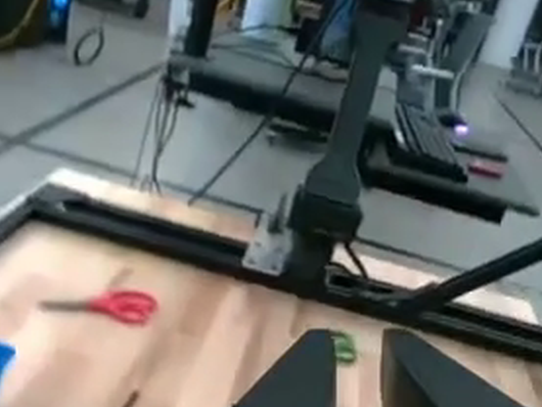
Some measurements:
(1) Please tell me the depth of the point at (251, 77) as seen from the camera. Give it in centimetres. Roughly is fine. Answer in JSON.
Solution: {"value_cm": 126}
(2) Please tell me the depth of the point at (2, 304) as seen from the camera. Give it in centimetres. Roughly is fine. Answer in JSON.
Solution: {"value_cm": 66}
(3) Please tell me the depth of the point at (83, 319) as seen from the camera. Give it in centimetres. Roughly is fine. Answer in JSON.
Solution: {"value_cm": 67}
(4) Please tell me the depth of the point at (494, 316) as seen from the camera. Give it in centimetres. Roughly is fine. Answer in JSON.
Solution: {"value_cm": 85}
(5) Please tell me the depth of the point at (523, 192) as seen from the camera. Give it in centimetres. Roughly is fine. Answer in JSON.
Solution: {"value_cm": 127}
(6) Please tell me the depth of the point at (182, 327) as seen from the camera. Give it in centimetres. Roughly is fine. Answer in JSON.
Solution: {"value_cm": 70}
